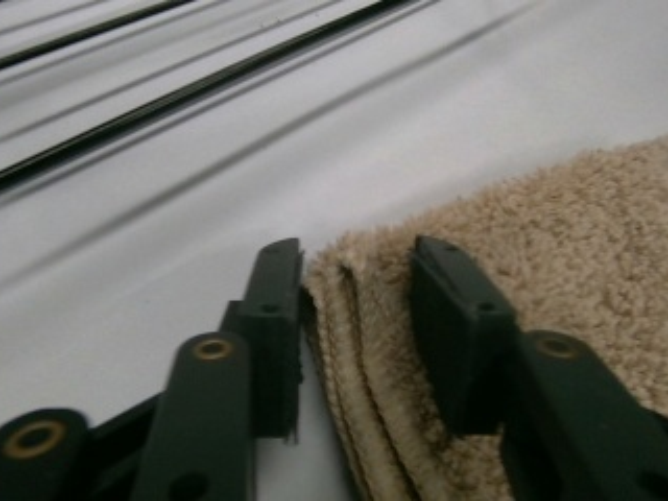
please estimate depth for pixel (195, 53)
5.4in

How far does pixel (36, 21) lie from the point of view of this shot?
5.1in

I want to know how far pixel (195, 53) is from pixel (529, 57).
4.7in

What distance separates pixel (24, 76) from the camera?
4.7in

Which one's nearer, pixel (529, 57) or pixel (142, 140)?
Pixel (142, 140)

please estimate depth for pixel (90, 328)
3.8in

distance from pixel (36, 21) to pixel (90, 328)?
3.9in

